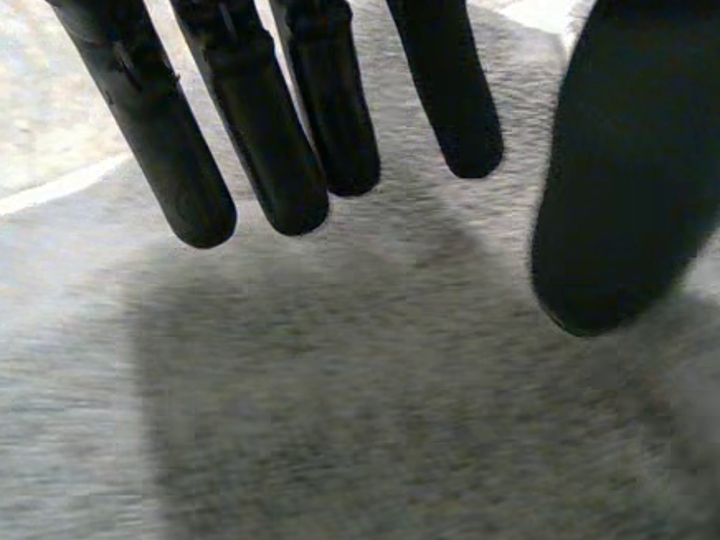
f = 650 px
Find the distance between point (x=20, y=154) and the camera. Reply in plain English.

The camera is 23.6 inches from point (x=20, y=154).

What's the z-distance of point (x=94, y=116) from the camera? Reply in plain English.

About 24.0 inches from the camera.

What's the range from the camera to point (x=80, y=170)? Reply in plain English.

Approximately 24.3 inches.

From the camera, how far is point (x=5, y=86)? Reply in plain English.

Approximately 22.8 inches.

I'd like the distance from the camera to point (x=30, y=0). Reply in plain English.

Maybe 22.3 inches.

